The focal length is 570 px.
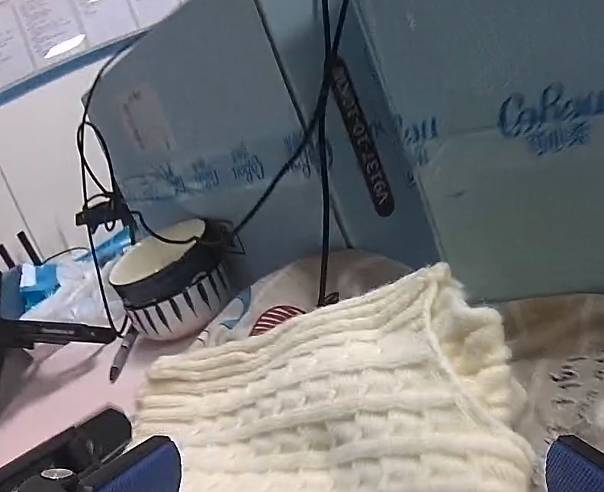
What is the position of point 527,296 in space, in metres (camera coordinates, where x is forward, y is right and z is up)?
(0.282, 0.118, -0.025)

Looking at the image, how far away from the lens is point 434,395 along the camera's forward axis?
0.20 metres

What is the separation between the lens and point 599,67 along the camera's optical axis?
8.19 inches

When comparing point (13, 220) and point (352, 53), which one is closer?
point (352, 53)

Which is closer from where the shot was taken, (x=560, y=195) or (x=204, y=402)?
(x=560, y=195)

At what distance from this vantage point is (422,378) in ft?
0.69

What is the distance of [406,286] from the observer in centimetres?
25.7

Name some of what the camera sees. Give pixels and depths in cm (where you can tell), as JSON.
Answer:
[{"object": "black-and-white patterned bowl", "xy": [176, 285], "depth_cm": 50.3}, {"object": "cream cable-knit sweater", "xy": [348, 430]}]

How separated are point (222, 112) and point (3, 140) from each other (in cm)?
169.6

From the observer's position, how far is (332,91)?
0.35 m

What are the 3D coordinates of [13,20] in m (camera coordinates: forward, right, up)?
(1.762, -1.055, 0.831)

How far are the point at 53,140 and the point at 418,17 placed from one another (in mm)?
1910

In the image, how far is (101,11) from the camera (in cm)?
196.2

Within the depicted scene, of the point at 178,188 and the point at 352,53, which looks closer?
the point at 352,53

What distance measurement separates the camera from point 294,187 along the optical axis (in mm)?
396

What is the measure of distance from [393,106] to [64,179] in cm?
187.4

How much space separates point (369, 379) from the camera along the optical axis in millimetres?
231

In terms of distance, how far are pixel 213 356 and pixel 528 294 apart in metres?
0.18
